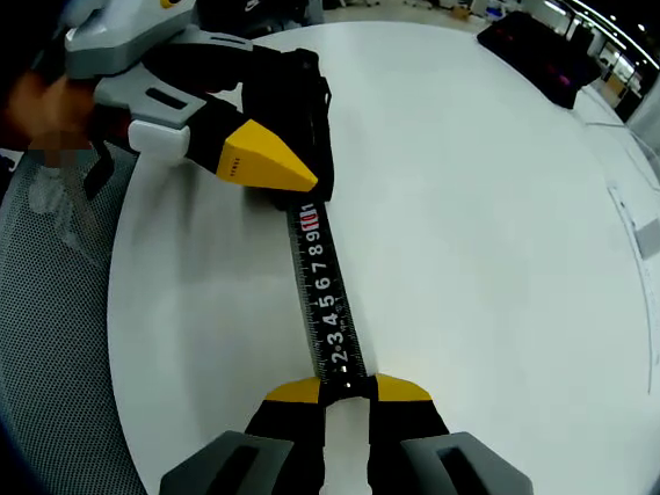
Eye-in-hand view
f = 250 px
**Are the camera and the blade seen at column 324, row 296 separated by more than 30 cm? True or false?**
false

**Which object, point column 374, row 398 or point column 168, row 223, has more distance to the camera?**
It would be point column 168, row 223.

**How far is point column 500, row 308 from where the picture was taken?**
About 12.4 cm from the camera.

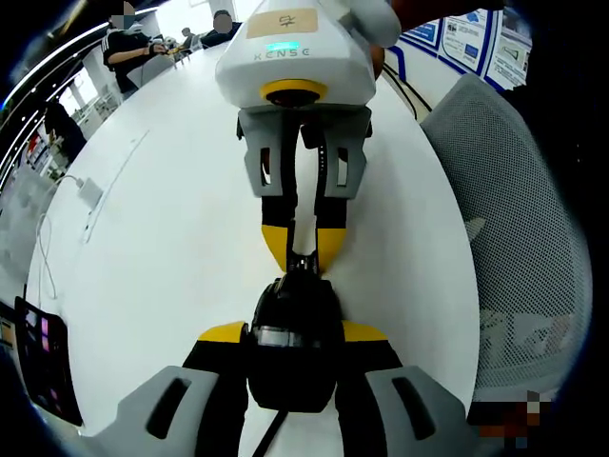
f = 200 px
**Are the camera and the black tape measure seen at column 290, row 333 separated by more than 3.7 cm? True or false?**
true

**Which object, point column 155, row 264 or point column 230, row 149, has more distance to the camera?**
It would be point column 230, row 149.

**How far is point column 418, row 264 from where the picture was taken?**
About 17.8 cm from the camera.

